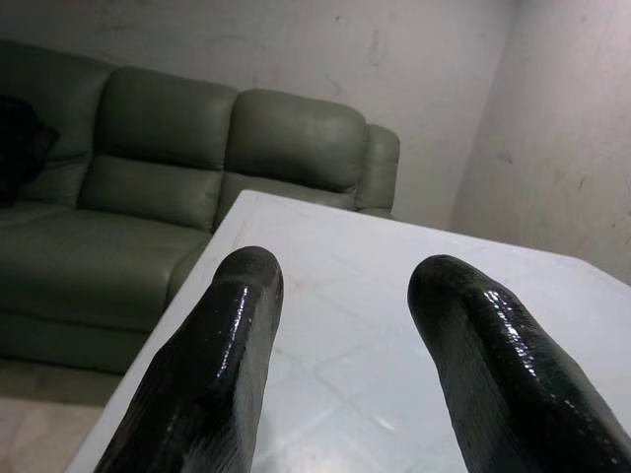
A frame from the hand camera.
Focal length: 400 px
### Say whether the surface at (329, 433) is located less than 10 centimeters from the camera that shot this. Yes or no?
No

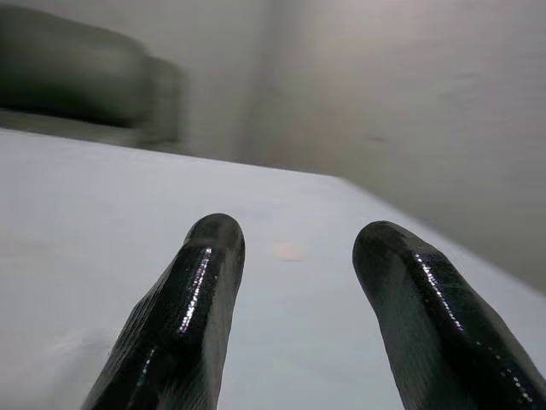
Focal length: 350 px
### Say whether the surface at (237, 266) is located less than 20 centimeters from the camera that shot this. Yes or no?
Yes

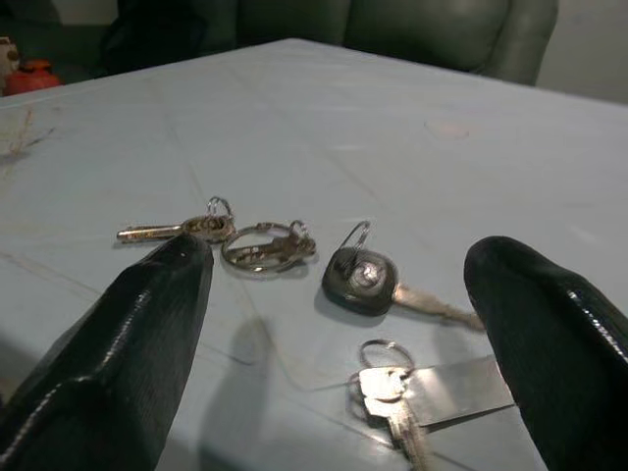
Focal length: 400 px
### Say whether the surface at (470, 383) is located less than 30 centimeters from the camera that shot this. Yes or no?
Yes

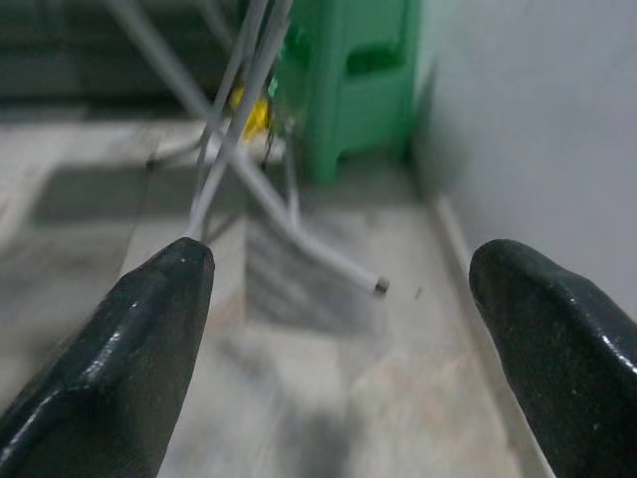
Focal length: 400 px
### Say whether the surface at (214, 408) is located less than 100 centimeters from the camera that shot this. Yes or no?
Yes

